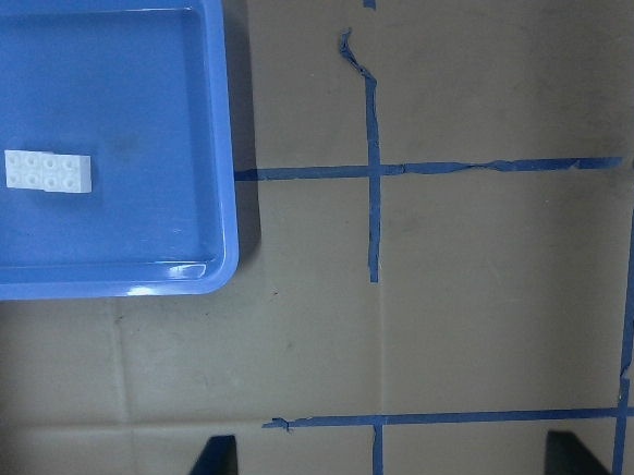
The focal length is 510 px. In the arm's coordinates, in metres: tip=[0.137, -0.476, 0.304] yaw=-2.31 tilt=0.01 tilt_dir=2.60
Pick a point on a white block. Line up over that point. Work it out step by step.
White block: pixel (41, 171)
Spot straight below the gripper: (364, 283)
Offset right in the picture ≈ -0.272 m
Offset up in the picture ≈ 0.109 m
Picture right, in the arm's axes = (cos(yaw), sin(yaw)) = (cos(-2.31), sin(-2.31)) = (-0.674, -0.739)
Picture up, in the arm's axes = (-sin(yaw), cos(yaw)) = (0.739, -0.674)
Move = offset right × picture right + offset up × picture up = -0.272 × (-0.674, -0.739) + 0.109 × (0.739, -0.674) = (0.264, 0.128) m
Goal = tip + move = (0.137, -0.476) + (0.264, 0.128) = (0.401, -0.348) m
Distance to move = √(0.264² + 0.128²) = 0.293 m
Already lined up (within 0.02 m)? 0.293 ≥ 0.02, so no
